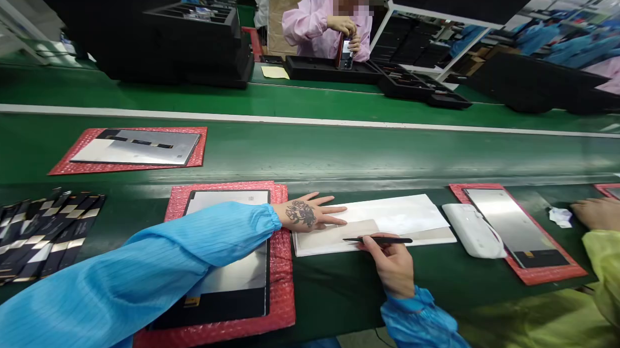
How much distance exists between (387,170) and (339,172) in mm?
159

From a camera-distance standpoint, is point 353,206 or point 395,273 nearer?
point 395,273

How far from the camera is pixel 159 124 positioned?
413mm

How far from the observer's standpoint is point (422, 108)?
0.817 m

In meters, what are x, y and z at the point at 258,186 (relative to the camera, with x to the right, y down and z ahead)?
(-0.110, 0.035, 0.317)

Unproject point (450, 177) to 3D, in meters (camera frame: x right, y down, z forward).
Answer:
(0.437, 0.013, 0.537)

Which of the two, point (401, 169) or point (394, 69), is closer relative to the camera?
point (401, 169)

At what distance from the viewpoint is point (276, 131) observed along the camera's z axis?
0.491 m

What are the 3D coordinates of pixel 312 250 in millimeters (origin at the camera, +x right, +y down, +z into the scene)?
(3, 193, 296)

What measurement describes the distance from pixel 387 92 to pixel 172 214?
1040 mm

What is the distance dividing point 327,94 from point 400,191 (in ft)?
1.995

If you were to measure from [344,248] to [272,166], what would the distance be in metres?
0.295

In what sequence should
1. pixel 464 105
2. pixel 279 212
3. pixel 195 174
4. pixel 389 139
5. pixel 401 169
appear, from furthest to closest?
pixel 464 105 > pixel 389 139 > pixel 401 169 > pixel 195 174 > pixel 279 212

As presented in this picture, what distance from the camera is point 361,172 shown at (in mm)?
464

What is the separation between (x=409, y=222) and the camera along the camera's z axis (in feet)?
1.257

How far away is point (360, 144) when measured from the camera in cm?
52.9

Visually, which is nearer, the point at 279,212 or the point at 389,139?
the point at 279,212

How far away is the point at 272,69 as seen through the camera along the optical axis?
783mm

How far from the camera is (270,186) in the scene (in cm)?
32.5

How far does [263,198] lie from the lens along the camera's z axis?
303mm

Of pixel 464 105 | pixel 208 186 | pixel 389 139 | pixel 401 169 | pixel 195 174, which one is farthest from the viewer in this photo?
pixel 464 105

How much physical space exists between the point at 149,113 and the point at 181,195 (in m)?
0.424

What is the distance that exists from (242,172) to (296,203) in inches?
7.39
